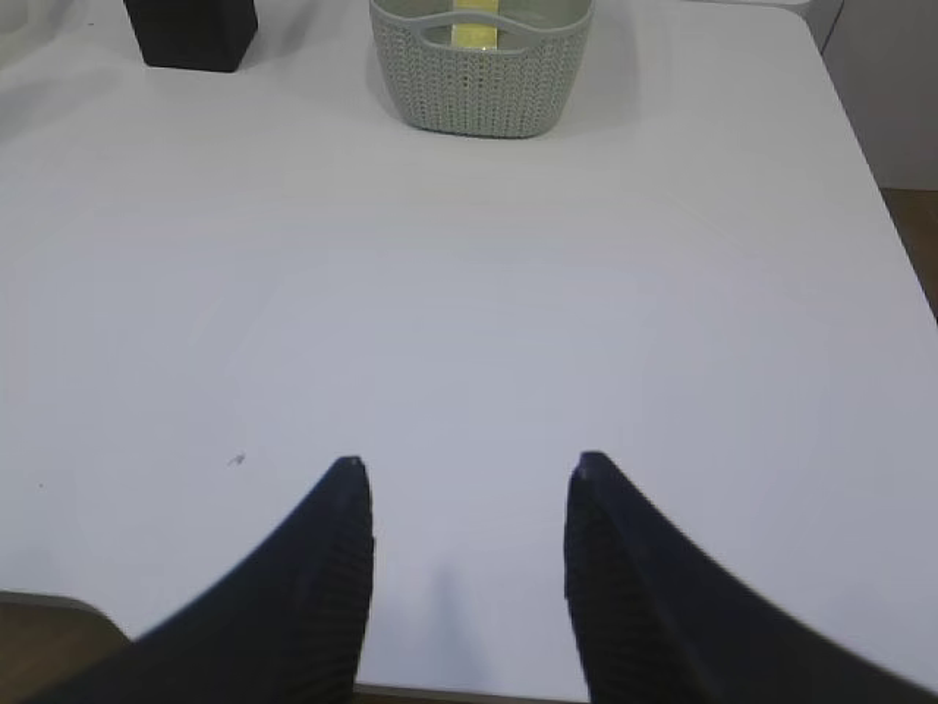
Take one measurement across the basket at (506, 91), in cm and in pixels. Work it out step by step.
Physical span ≈ 13.5 cm
Opposite edges: (383, 68), (578, 68)
Span in pixels = 578 - 383 = 195 px
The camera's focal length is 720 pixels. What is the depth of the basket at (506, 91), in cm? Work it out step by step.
Depth = focal length * physical span / span in pixels = 720 * 13.5 / 195 = 49.8 cm
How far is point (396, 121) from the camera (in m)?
0.541
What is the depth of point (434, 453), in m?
0.369
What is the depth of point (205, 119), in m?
0.535
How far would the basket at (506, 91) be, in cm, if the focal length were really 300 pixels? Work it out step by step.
Depth = focal length * physical span / span in pixels = 300 * 13.5 / 195 = 20.8 cm
